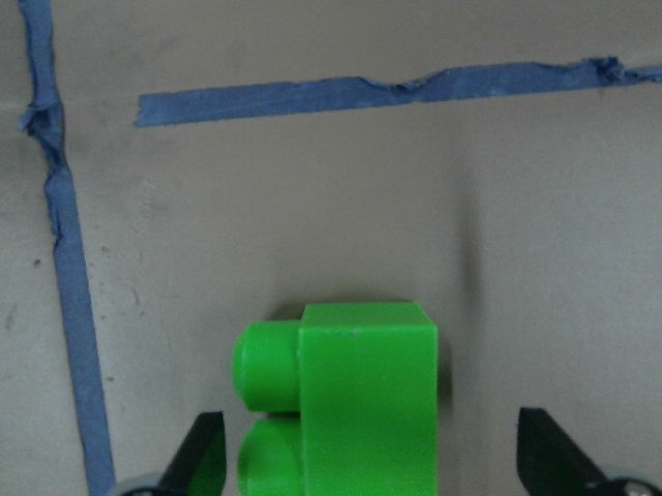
Operator: Estimate how far from the lens the block at pixel (362, 398) is. In cm, please. Round it.
Robot: approx. 13 centimeters
Operator: What horizontal-and-vertical displacement aligns the gripper with the block at pixel (362, 398)? In cm, please. Round it.
Robot: 0 centimeters to the left; 2 centimeters up
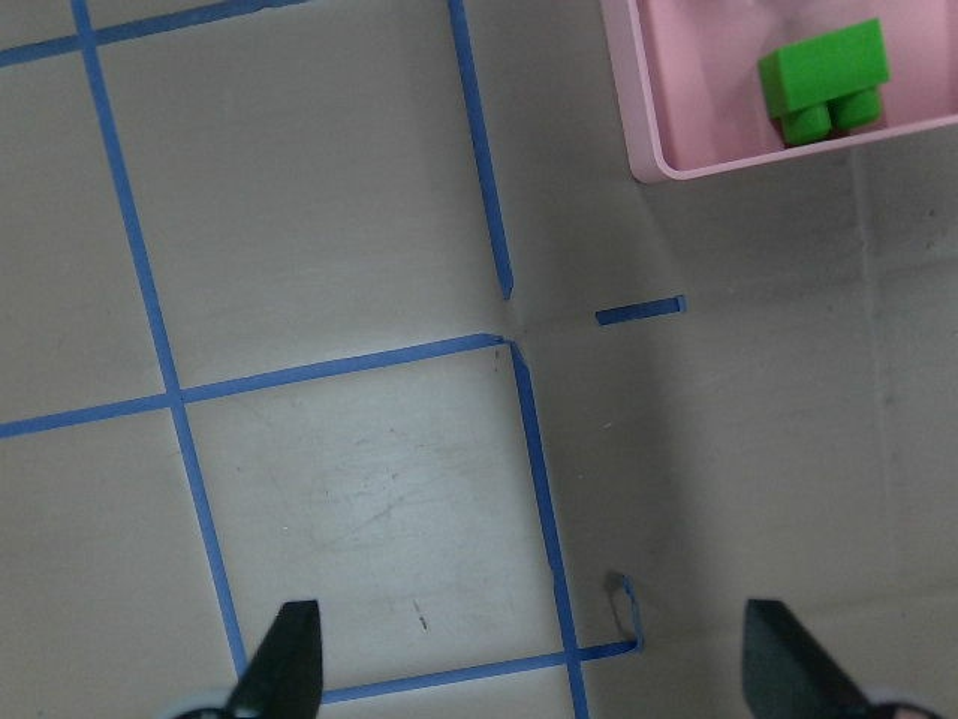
Operator: Estimate how far from the lens the green block is. In cm, please. Round it.
Robot: approx. 42 centimeters
Operator: What horizontal-and-vertical displacement aligns the gripper with the green block? In cm, please. Round it.
Robot: 19 centimeters to the right; 20 centimeters up
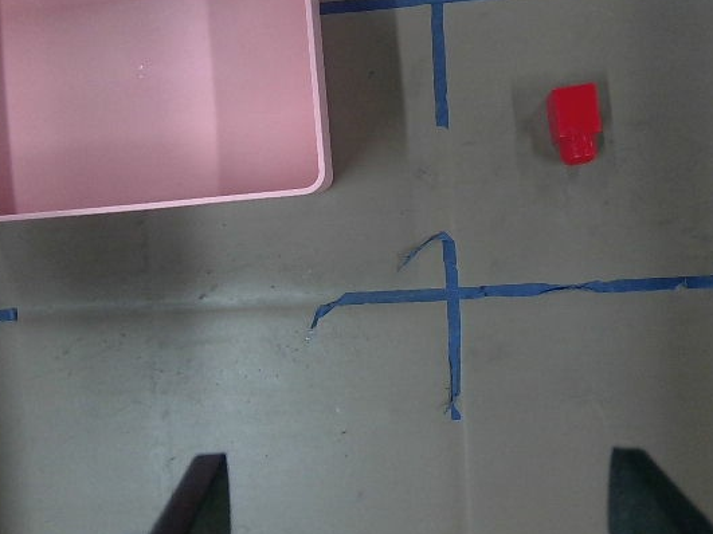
Operator: Estimate how far from the lens the red block is. In cm, please. Round it.
Robot: approx. 46 centimeters
Operator: What horizontal-and-vertical displacement aligns the gripper with the red block? In cm, please. Round it.
Robot: 14 centimeters to the right; 11 centimeters up
